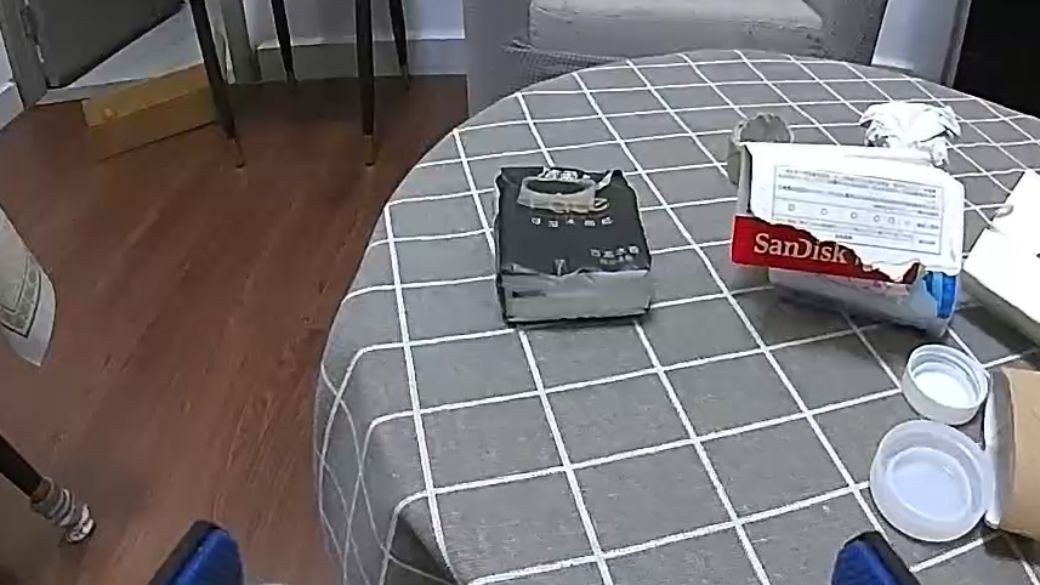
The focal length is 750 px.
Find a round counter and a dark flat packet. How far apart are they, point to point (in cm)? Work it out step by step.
Round counter: at (659, 490), depth ≈ 20.9 cm
Dark flat packet: at (570, 244), depth ≈ 26.2 cm
Gap in the image plane ≈ 7.9 cm
Depth gap = 26.2 - 20.9 = 5.3 cm
Straight-line distance = √(gap in the image plane² + depth gap²) = √(7.9² + 5.3²) = 9.5 cm
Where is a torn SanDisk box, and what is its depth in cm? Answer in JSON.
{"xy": [842, 237], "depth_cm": 22.6}
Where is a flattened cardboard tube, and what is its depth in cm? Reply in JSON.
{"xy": [1033, 448], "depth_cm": 18.0}
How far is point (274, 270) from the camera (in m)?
1.19
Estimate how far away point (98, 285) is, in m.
1.17
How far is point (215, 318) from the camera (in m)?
1.09
